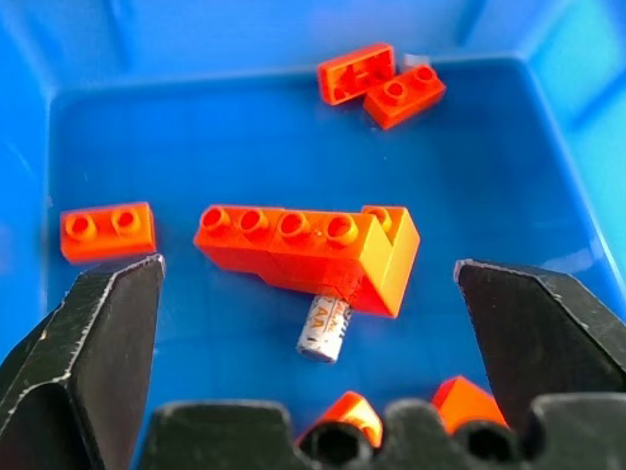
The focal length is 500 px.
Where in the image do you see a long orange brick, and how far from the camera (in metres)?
(300, 242), 0.149 metres

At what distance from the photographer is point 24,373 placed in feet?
0.183

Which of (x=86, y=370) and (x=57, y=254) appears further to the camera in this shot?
(x=57, y=254)

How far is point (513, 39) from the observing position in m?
0.225

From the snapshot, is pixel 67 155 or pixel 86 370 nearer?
pixel 86 370

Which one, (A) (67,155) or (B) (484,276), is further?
(A) (67,155)

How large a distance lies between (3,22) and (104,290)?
5.41 inches

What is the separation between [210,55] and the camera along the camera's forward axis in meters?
0.201

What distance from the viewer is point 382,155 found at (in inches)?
7.89

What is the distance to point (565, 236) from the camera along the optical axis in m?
0.196

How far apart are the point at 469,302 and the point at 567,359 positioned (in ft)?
0.114

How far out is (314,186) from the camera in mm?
192

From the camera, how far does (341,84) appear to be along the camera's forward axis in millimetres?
208

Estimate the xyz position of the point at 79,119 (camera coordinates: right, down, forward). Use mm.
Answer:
(-92, -46, 193)

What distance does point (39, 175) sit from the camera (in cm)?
17.6

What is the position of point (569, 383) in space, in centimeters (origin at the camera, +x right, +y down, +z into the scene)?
(3.5, 2.0, 6.9)

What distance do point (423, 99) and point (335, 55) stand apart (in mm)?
41

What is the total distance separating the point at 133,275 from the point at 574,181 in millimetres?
186
